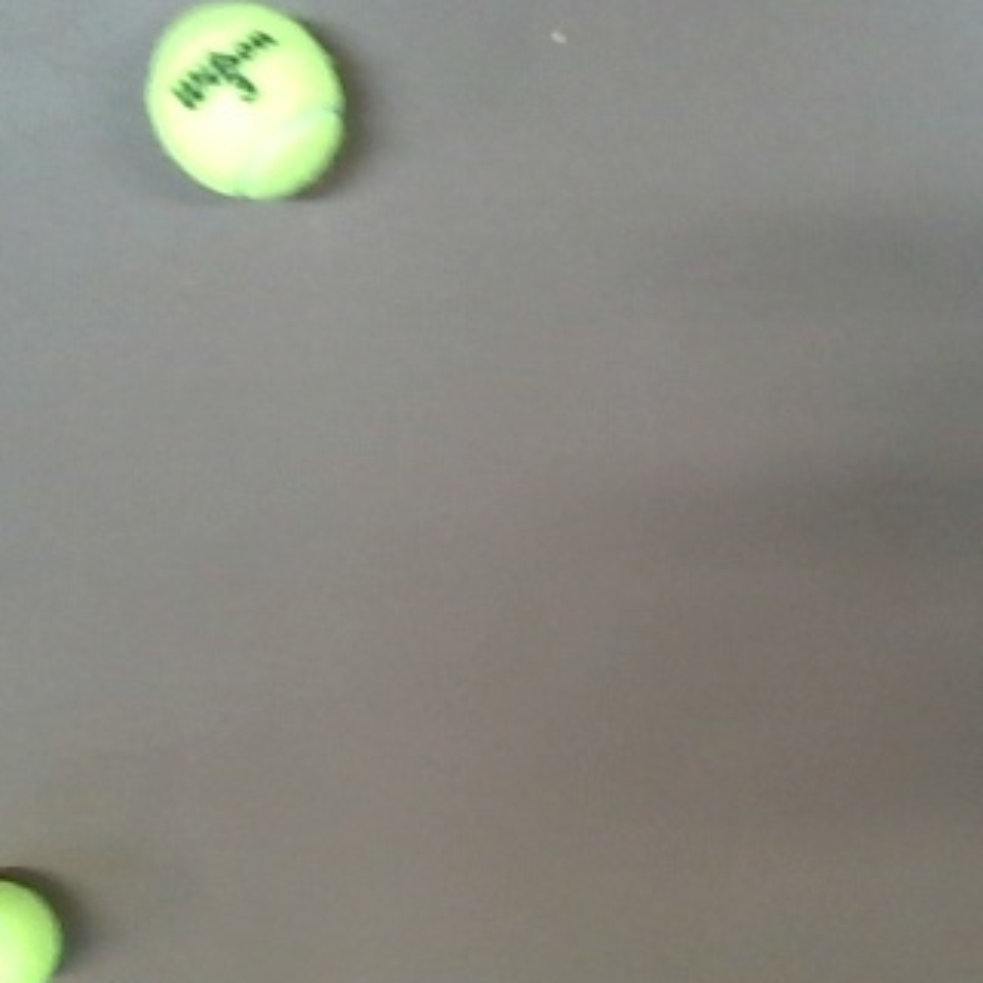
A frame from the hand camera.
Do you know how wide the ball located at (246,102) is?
~7.1 centimeters.
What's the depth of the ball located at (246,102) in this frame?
~42.1 centimeters.
